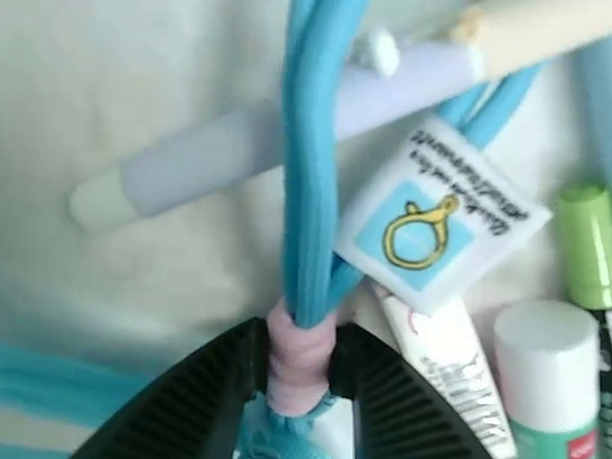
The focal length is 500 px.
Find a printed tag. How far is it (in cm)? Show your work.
Pixel: (438, 216)
Opposite edges: (376, 174), (486, 270)
Size in pixels = √((486 − 376)² + (270 − 174)²) = 146 px
Physical size ≈ 3.5 cm
Depth = focal length × physical size / size in pixels = 500 × 3.5 / 146 = 12.0 cm
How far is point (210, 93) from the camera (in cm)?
12.2
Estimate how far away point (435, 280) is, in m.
0.125
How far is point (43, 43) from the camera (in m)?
0.117
